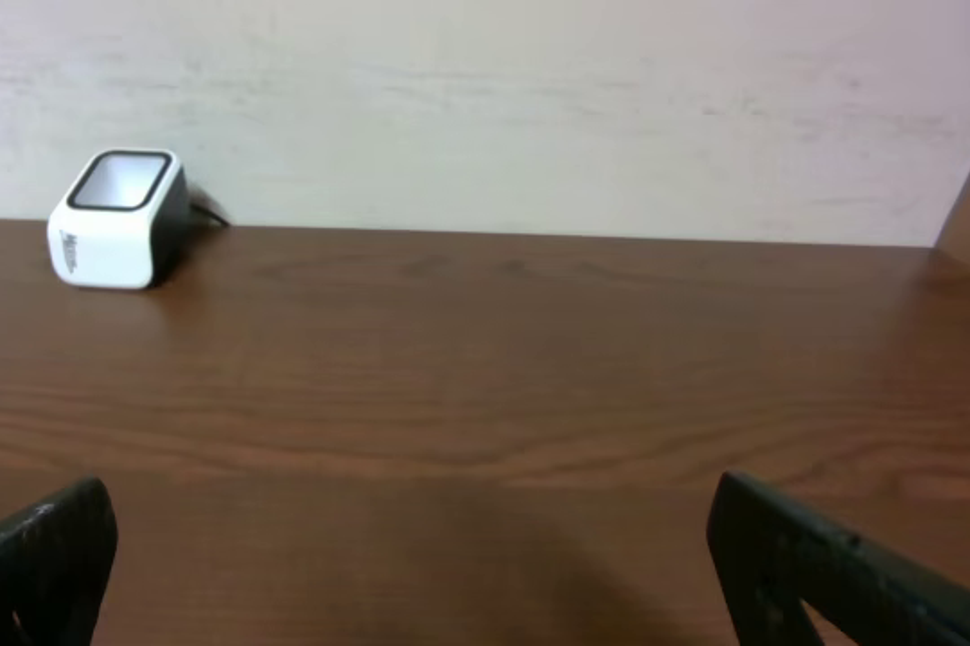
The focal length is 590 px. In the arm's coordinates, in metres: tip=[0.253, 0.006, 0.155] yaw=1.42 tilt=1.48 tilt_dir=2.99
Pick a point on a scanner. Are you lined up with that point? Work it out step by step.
Scanner: pixel (119, 219)
Where the gripper would land if it went straight down: below the image
Offset right in the image ≈ -0.229 m
Offset up in the image ≈ 0.375 m
Image right, in the arm's axes = (cos(yaw), sin(yaw)) = (cos(1.42), sin(1.42)) = (0.150, 0.989)
Image up, in the arm's axes = (-sin(yaw), cos(yaw)) = (-0.989, 0.150)
Move = offset right × image right + offset up × image up = -0.229 × (0.150, 0.989) + 0.375 × (-0.989, 0.150) = (-0.405, -0.170) m
Goal = tip + move = (0.253, 0.006) + (-0.405, -0.170) = (-0.152, -0.164) m
Length of the move = √((-0.405)² + (-0.170)²) = 0.439 m
Lined up (within 0.02 m)? 0.439 ≥ 0.02, so no
